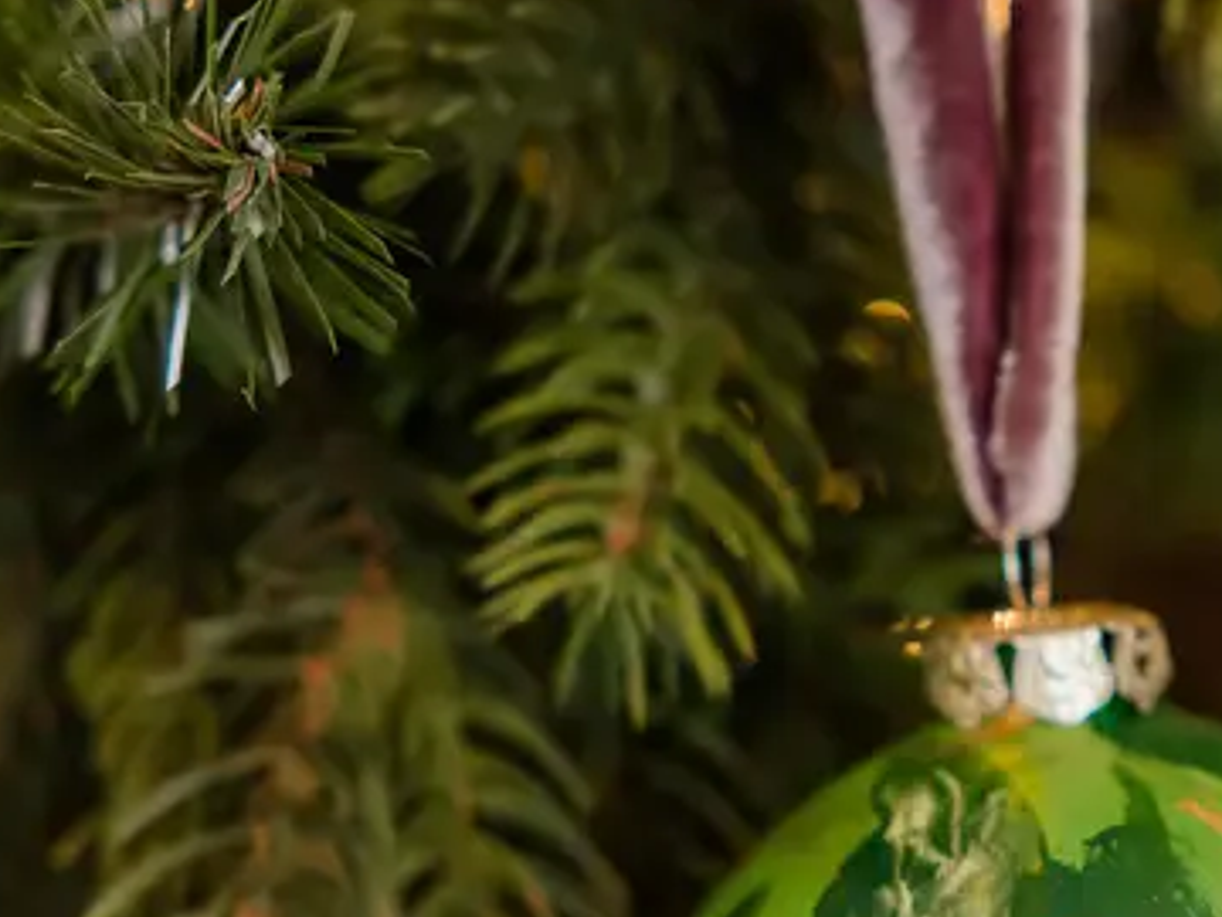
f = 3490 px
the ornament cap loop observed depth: 0.300 m
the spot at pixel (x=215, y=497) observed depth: 0.321 m
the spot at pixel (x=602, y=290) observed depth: 0.304 m
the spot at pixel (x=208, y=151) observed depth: 0.247 m
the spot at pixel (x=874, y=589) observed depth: 0.325 m
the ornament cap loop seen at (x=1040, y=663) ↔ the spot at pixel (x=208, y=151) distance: 0.087 m
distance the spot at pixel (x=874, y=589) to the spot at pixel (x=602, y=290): 0.040 m
